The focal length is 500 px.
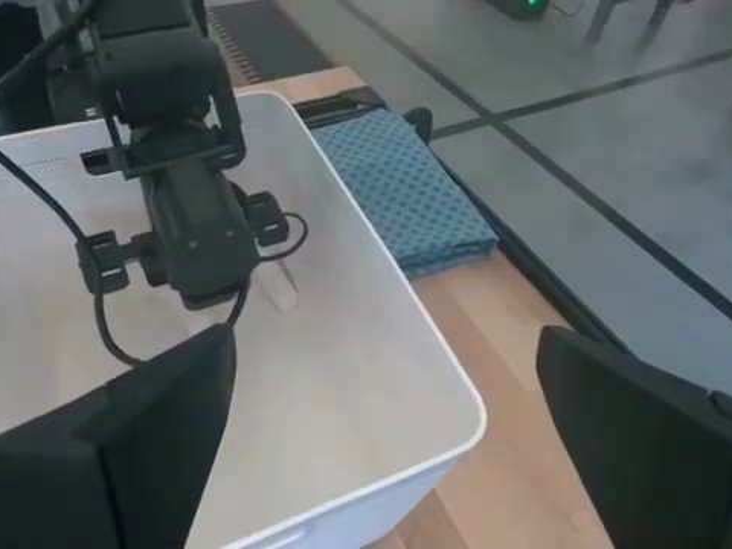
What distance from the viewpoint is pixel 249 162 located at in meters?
0.49

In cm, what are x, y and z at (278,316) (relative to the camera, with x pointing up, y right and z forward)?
(-4.7, -9.9, 54.8)

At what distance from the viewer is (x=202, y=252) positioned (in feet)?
0.97

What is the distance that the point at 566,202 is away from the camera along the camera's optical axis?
2195 millimetres

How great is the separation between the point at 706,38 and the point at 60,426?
4.49 m

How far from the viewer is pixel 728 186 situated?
7.736ft

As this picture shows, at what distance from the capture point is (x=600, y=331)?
565 millimetres

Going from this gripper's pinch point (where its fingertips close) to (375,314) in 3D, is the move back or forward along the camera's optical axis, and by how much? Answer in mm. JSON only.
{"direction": "forward", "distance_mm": 269}

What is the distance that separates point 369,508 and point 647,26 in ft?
14.15

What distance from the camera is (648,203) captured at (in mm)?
2231

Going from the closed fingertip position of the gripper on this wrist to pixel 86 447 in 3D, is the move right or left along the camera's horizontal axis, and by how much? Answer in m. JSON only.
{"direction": "left", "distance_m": 0.037}

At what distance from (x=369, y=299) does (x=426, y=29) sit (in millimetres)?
3433

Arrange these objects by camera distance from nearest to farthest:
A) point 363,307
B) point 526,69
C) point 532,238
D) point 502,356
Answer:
point 363,307, point 502,356, point 532,238, point 526,69

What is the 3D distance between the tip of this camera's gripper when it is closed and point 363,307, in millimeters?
292

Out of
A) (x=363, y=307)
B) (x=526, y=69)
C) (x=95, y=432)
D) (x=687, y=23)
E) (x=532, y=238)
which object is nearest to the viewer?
(x=95, y=432)

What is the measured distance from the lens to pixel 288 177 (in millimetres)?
498

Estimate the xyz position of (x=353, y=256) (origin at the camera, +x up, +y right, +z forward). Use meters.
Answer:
(0.014, -0.011, 0.390)

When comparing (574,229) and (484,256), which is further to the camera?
(574,229)

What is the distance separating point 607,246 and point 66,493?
7.272 ft

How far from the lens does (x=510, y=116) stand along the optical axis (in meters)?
2.66

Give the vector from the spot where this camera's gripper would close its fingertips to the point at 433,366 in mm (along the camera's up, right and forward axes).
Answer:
(-38, 38, 196)

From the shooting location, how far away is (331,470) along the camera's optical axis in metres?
0.44

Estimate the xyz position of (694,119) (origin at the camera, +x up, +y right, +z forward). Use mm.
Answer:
(839, 1774, 2765)

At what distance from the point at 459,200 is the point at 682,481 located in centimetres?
60.1

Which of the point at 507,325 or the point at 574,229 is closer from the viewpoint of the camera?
the point at 507,325

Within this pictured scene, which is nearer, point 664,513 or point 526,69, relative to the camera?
point 664,513

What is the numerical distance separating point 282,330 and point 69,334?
23.1 cm
